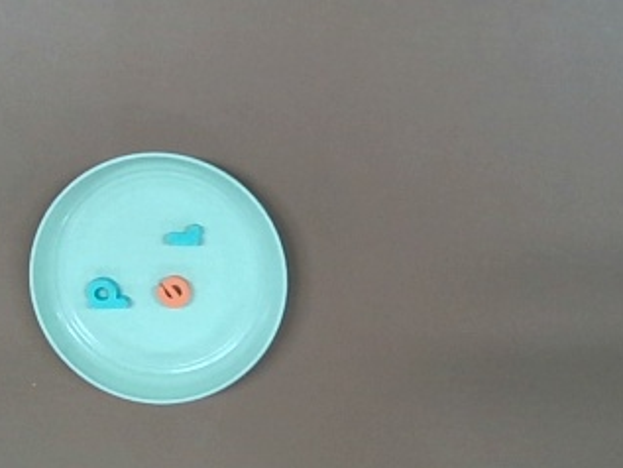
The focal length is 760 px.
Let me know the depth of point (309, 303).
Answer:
23.9 in.
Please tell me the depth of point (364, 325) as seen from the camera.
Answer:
24.1 in.
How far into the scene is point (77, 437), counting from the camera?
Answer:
24.6 in.
